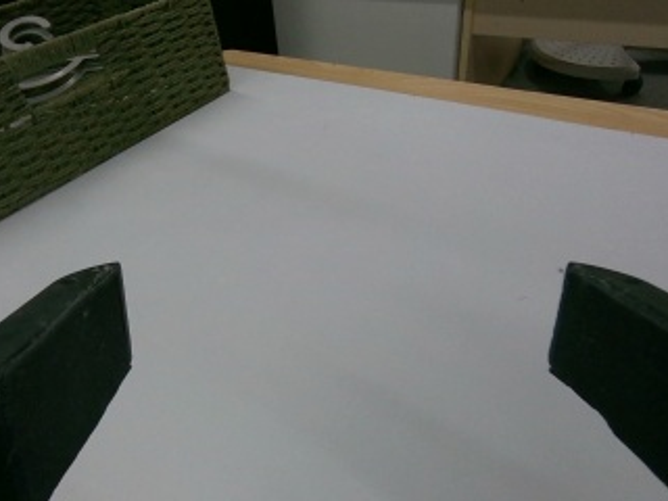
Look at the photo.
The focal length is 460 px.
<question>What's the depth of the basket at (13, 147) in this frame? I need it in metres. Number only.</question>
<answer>0.376</answer>
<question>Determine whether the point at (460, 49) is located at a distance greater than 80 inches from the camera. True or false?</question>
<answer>false</answer>
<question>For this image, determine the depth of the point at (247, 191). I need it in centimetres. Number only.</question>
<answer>38.8</answer>
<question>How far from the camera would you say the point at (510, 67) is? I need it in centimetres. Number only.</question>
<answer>186.3</answer>
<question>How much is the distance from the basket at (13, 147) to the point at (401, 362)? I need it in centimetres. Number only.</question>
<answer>37.5</answer>
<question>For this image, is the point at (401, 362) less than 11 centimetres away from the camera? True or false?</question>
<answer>false</answer>
